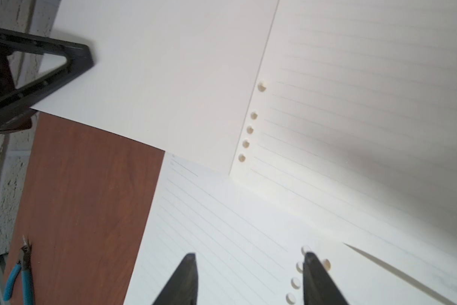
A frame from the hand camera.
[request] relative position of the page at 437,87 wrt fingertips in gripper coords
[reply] 0.084m to the right, 0.051m up, 0.051m forward.
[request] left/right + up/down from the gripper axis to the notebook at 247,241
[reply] 0.007m to the left, 0.052m down.
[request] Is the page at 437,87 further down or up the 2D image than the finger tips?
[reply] Up.
